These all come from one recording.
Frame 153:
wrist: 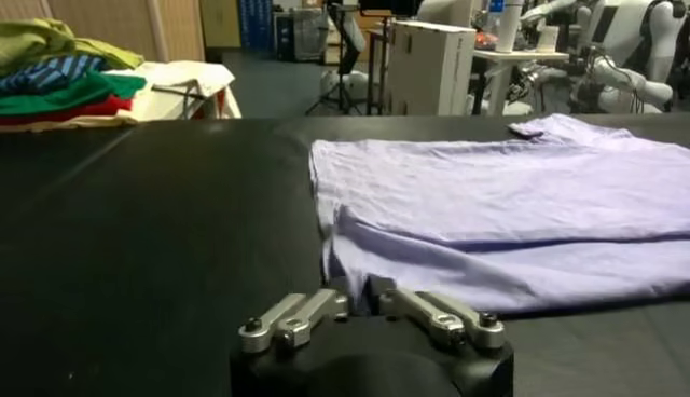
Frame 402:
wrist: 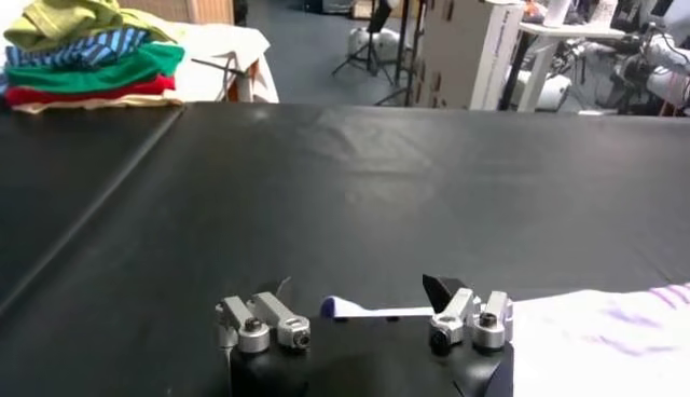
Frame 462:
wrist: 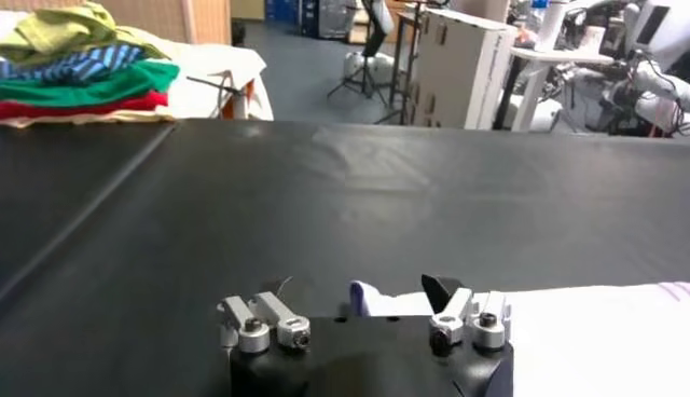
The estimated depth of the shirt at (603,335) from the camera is 254 mm.
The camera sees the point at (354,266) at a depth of 307 mm.
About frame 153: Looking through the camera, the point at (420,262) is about 273 mm away.
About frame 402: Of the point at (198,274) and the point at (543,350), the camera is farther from the point at (198,274).
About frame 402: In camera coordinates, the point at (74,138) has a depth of 457 mm.
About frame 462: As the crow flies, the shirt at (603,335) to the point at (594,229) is 162 mm.
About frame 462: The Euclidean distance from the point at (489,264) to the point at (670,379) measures 135 mm.
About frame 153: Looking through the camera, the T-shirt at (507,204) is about 350 mm away.
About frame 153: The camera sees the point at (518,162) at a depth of 443 mm.
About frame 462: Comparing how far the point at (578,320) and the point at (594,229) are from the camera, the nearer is the point at (578,320).
